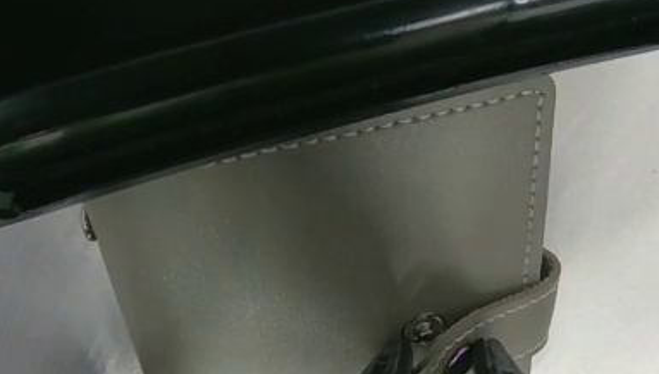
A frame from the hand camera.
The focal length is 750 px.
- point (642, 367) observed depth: 19.7 cm
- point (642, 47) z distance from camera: 10.0 cm
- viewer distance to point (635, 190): 15.9 cm
